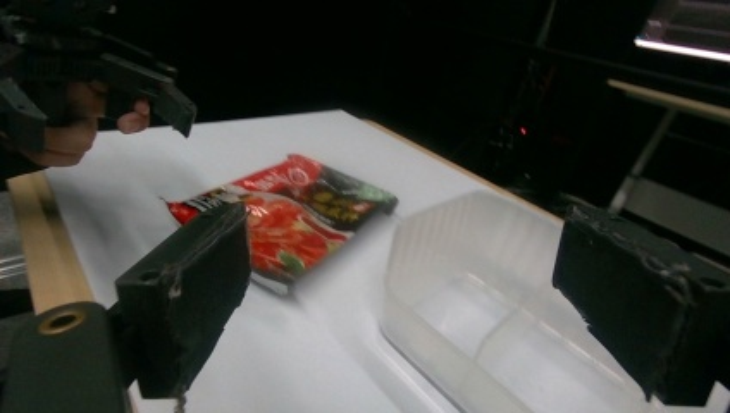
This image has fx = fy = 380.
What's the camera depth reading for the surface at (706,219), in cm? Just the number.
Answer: 142.8
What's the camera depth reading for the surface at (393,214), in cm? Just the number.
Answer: 45.8
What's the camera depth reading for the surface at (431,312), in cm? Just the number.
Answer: 32.5
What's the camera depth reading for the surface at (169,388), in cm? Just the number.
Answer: 6.5
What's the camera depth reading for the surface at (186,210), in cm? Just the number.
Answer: 33.3
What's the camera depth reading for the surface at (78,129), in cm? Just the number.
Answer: 28.9
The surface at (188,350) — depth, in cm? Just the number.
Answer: 6.7
